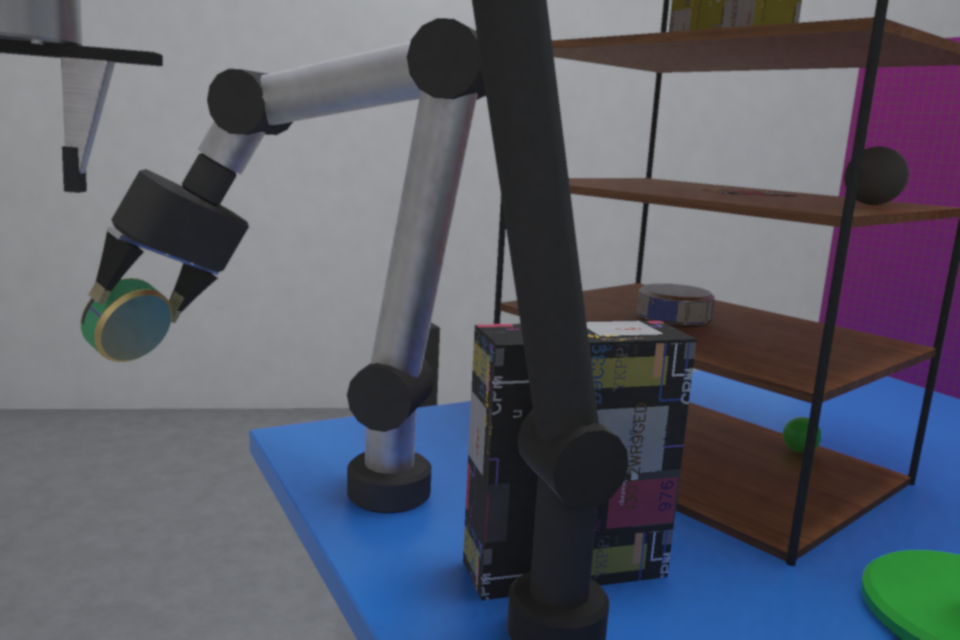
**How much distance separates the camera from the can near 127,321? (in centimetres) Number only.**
77.8

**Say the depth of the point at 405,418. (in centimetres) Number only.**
71.0

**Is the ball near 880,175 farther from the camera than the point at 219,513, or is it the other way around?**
point at 219,513

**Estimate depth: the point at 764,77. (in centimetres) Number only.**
349.2

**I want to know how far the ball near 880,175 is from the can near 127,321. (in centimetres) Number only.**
75.1

